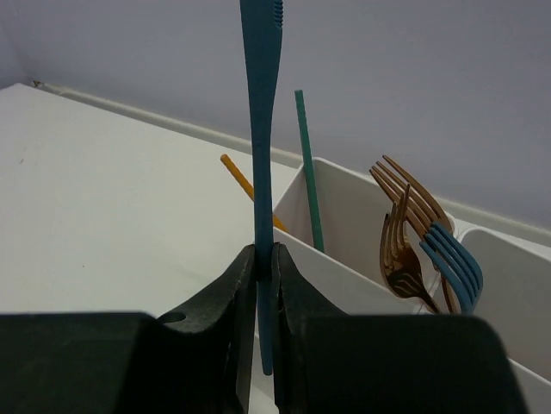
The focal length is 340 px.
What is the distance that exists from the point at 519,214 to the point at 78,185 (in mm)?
499

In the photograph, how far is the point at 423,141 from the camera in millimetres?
372

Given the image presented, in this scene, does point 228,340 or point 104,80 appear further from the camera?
point 104,80

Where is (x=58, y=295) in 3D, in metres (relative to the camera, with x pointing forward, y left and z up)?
(0.290, 0.188, -0.074)

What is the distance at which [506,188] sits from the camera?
36.3cm

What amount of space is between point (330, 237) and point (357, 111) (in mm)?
211

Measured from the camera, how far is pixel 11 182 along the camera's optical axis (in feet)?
1.28

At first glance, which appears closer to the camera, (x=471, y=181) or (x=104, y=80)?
(x=471, y=181)

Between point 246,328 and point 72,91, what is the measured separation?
1.993ft

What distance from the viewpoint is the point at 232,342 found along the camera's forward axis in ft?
0.27

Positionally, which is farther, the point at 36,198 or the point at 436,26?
the point at 36,198

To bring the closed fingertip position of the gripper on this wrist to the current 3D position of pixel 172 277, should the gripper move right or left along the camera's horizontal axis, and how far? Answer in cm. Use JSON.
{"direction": "left", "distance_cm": 8.9}

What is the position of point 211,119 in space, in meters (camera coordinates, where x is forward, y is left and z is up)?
(0.487, 0.094, 0.129)

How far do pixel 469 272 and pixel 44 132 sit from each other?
0.53 m

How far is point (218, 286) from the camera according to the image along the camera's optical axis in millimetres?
97

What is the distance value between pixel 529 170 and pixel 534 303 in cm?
23.6

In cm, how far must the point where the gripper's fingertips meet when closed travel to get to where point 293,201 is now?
7.4

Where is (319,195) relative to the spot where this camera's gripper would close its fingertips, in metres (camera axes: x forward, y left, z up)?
(0.072, -0.033, 0.028)

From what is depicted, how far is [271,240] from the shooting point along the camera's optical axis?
0.458ft

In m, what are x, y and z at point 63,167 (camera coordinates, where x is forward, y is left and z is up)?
(0.413, 0.262, 0.051)

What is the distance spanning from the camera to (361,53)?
1.100 feet

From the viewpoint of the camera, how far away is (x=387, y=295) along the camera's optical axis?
170 mm

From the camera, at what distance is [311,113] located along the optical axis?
0.41 m

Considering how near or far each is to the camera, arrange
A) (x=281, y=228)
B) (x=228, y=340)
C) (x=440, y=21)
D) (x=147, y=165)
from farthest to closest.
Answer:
(x=147, y=165) > (x=440, y=21) > (x=281, y=228) > (x=228, y=340)

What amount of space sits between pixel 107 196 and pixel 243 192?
0.499ft

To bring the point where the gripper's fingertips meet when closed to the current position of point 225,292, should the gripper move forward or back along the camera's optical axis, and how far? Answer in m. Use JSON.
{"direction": "back", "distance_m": 0.057}

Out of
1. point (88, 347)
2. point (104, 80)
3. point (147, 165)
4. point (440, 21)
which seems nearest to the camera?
point (88, 347)
